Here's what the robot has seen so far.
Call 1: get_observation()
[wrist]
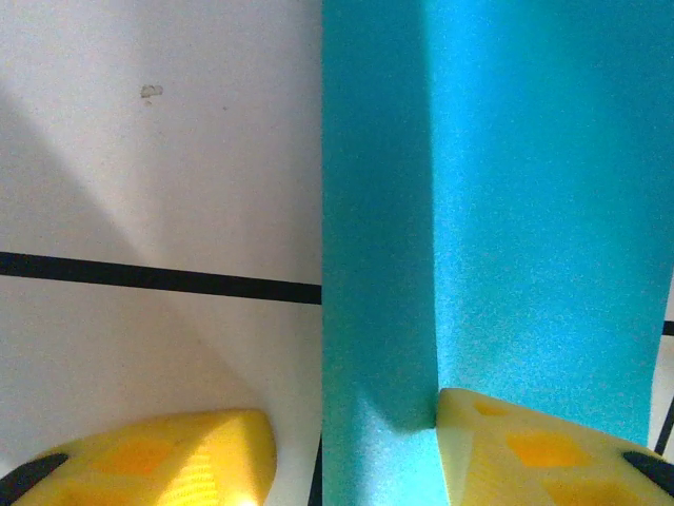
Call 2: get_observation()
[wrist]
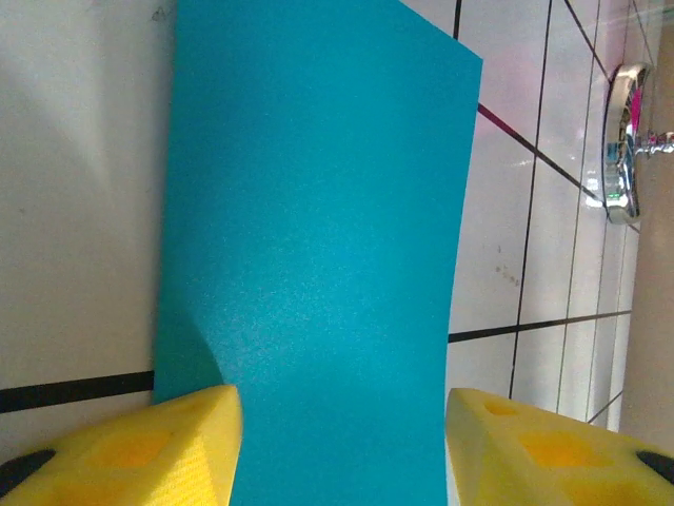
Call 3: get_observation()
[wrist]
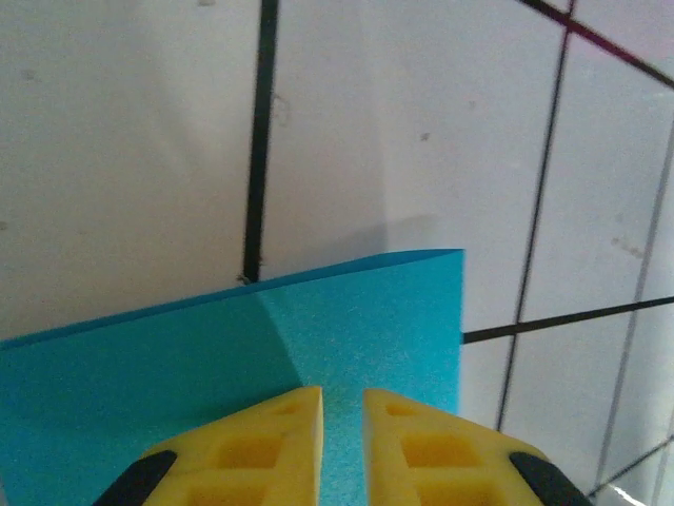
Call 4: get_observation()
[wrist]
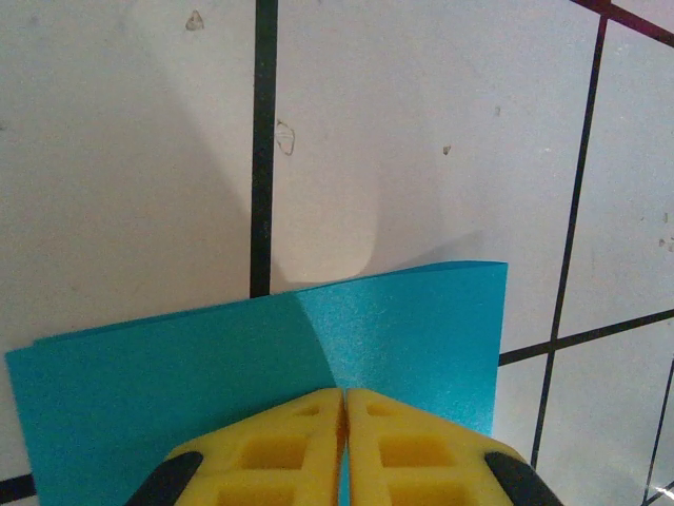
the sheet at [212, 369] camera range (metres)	0.07
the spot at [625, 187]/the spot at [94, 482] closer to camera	spot at [94, 482]
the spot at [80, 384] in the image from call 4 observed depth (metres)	0.06
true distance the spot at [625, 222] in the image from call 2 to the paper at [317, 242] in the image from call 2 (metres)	0.41
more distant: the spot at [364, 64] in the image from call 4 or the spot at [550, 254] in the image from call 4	spot at [550, 254] in the image from call 4
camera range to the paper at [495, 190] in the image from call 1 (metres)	0.09
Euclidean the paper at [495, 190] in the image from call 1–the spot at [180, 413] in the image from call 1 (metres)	0.08
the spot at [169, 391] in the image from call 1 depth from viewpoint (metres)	0.07
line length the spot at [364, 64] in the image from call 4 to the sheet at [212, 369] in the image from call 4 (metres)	0.06
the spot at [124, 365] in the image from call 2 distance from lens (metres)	0.08
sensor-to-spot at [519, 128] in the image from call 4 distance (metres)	0.11
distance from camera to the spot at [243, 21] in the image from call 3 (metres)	0.08
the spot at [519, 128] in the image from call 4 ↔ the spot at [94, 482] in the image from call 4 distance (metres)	0.12
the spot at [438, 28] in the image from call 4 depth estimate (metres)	0.09
